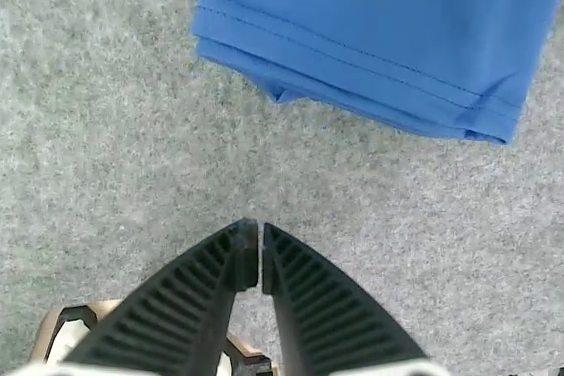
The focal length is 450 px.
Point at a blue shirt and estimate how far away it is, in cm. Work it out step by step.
Location: (411, 24)
Endpoints: (193, 31), (547, 31)
Size in pixels = 547 - 193 = 354 px
True size: about 14.3 cm
Depth = focal length * true size / size in pixels = 450 * 14.3 / 354 = 18.2 cm
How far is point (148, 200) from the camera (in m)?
0.240
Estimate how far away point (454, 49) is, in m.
0.185
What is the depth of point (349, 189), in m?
0.248
